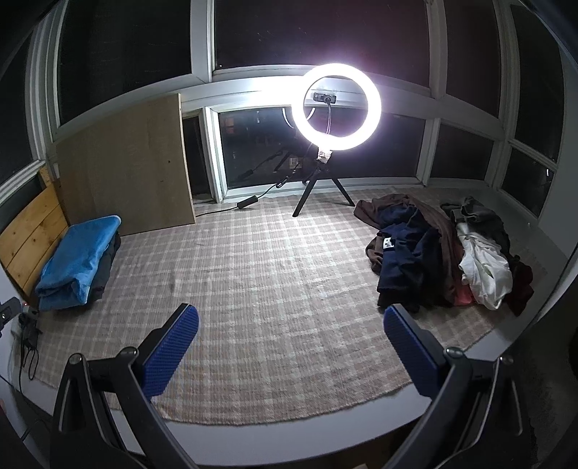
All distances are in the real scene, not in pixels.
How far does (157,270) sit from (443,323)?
659 mm

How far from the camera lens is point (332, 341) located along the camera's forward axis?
1.137 ft

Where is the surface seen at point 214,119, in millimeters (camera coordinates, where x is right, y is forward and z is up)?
(-231, 582, 375)

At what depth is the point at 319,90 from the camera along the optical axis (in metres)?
0.551

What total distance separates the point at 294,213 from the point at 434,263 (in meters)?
0.413

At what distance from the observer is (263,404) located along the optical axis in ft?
0.859

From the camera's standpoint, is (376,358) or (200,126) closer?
(376,358)

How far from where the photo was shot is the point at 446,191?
33.54 inches

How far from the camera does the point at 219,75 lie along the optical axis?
0.509 metres

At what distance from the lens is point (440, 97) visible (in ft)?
1.995

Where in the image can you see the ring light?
[336,106]

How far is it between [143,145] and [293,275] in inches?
22.14

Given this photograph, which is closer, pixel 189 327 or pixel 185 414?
pixel 189 327

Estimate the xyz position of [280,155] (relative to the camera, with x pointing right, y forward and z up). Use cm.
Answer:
(-3.0, 74.3, 30.1)

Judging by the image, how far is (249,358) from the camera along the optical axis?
32.4 centimetres

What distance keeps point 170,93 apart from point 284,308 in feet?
2.150

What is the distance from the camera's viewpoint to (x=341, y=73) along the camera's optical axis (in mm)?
450

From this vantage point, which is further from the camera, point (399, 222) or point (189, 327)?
point (399, 222)
